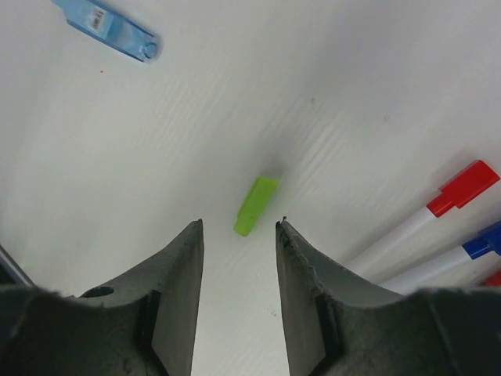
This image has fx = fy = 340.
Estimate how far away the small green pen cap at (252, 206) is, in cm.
21.4
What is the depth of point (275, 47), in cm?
20.9
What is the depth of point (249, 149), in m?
0.220
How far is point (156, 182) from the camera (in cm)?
24.9
